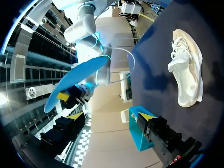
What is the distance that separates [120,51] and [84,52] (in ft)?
3.525

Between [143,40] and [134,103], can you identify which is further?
[134,103]

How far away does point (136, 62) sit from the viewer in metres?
0.738

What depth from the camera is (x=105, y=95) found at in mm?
2478

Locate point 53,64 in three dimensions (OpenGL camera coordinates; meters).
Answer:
(-4.350, 1.570, -4.179)

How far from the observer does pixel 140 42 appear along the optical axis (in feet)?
1.804

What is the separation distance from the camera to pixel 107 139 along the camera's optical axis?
1.796 m

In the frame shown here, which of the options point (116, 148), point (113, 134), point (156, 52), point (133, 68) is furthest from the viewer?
point (113, 134)

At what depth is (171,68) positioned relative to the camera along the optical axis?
149mm

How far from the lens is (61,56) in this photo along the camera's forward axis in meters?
4.716

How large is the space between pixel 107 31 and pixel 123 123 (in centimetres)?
315.3

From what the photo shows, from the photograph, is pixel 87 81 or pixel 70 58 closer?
pixel 87 81

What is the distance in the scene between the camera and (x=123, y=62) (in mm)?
2193

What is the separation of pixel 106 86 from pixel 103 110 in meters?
0.928

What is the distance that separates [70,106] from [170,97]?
0.503 m

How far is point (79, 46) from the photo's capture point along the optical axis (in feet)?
5.236

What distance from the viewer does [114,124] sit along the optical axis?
232.7 centimetres

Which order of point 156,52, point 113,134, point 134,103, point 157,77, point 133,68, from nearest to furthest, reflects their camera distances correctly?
point 156,52 < point 157,77 < point 133,68 < point 134,103 < point 113,134

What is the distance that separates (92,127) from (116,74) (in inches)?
78.11

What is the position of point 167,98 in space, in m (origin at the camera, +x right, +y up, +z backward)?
(0.322, -0.076, -0.334)

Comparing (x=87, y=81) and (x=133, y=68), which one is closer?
(x=87, y=81)

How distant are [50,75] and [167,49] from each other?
5.898m

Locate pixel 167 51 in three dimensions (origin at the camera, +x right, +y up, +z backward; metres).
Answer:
(0.297, 0.184, -0.279)
